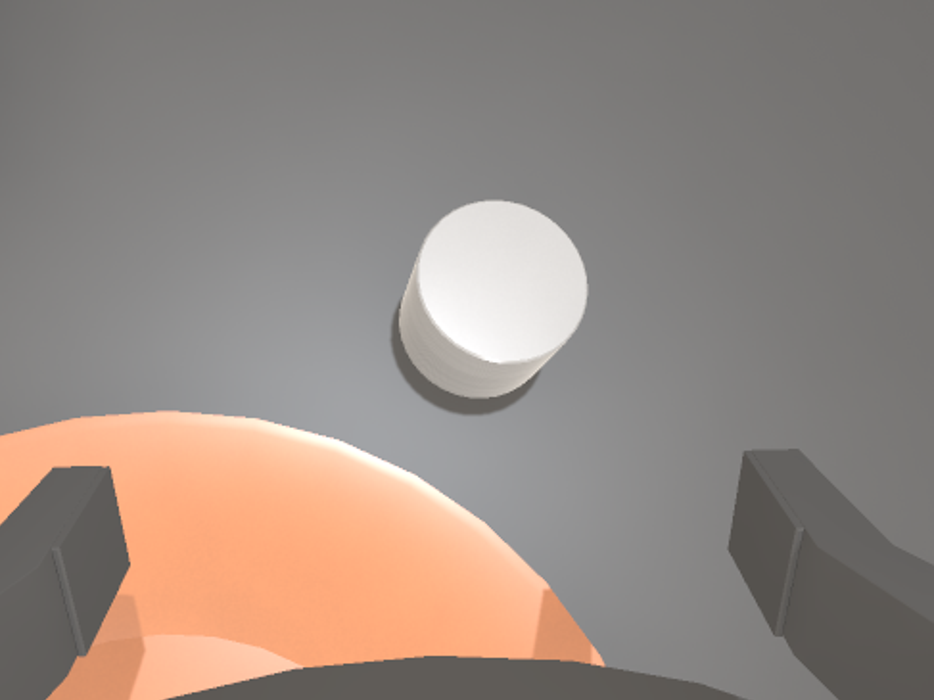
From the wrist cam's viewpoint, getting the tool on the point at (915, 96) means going up.
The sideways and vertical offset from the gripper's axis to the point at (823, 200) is 12.0 centimetres right and 0.4 centimetres up.
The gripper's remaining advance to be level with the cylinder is 7.9 centimetres.
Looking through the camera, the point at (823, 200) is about 24.7 centimetres away.
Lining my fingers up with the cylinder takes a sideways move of 1.5 centimetres right.
